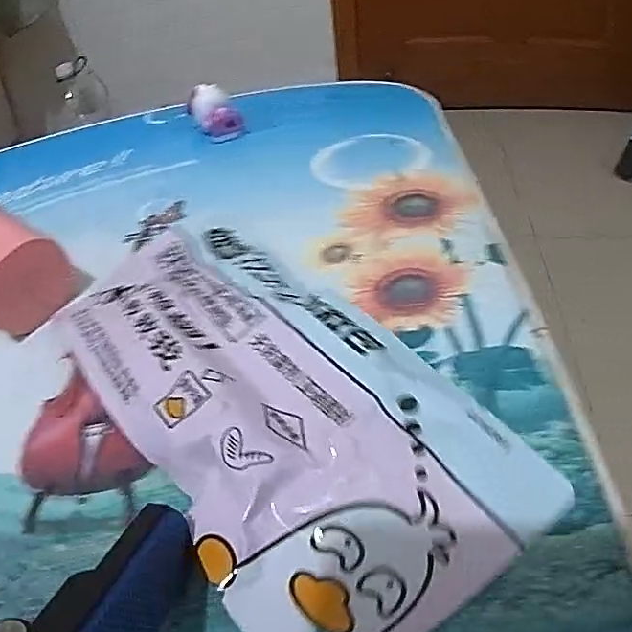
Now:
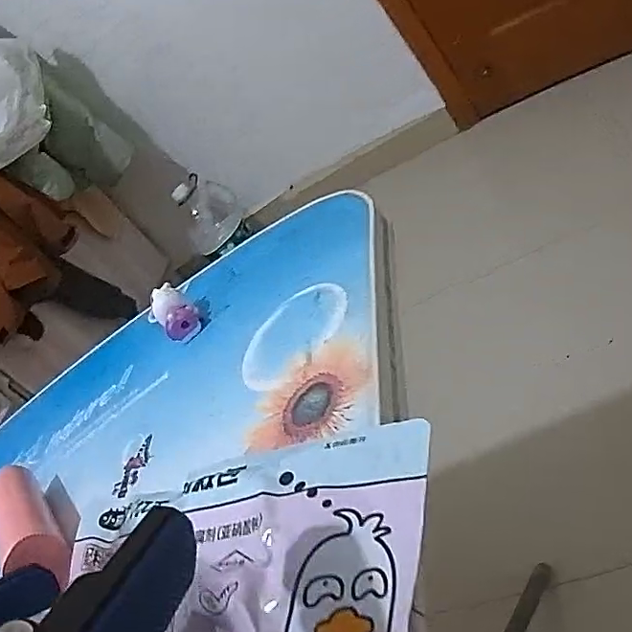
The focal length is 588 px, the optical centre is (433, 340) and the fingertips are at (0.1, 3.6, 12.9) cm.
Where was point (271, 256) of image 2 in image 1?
[320, 104]
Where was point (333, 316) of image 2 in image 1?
[418, 157]
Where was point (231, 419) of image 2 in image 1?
[315, 199]
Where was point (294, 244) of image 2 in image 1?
[347, 103]
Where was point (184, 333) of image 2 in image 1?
[224, 131]
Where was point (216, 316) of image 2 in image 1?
[257, 131]
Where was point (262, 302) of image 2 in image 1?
[321, 132]
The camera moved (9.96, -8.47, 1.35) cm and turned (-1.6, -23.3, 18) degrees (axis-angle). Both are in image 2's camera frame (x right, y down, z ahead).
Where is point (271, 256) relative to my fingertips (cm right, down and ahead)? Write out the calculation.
Same point in image 1: (320, 104)
Lens distortion: significant, but it mostly cancels in the depth
Without the rotation = (320, 104) rotated by (1.6, 23.3, -18) degrees = (488, 98)
Parallax in x = 488 - 271 = 217 px
Pixels from centre = 488 - 433 = 55 px
Depth = (focal length × move right - pixels from centre × move ahead) / parallax = (588 × 9.96 - 55 × 1.35) / 217 = (5856.48 - 74.25) / 217 = 5782.23 / 217 = 26.6 cm
Right of the camera ≈ -7.6 cm
Down from the camera ≈ -4.0 cm
Offset = (right, down, depth) - fingertips = (-7.6, -4.0, 26.6) - (0.1, 3.6, 12.9) = (-7.7, -7.6, 13.7) cm
Would the fingertips close on that exact spot? no
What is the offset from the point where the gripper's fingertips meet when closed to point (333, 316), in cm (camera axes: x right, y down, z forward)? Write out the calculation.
Same point in image 1: (418, 157)
Lens distortion: small
Without the rotation = (418, 157) rotated by (1.6, 23.3, -18) degrees = (600, 104)
Parallax in x = 600 - 333 = 267 px
Pixels from centre = 600 - 433 = 167 px
Depth = (focal length × move right - pixels from centre × move ahead) / parallax = (588 × 9.96 - 167 × 1.35) / 267 = (5856.48 - 225.45) / 267 = 5631.03 / 267 = 21.1 cm
Right of the camera = (x - centre x) × depth / focal length = (333 - 433) × 21.1 / 588 = -3.6 cm
Down from the camera = (y - centre y) × depth / focal length = (316 - 340) × 21.1 / 588 = -0.9 cm
Offset = (right, down, depth) - fingertips = (-3.6, -0.9, 21.1) - (0.1, 3.6, 12.9) = (-3.7, -4.5, 8.2) cm
Would the fingertips close on that exact spot? no
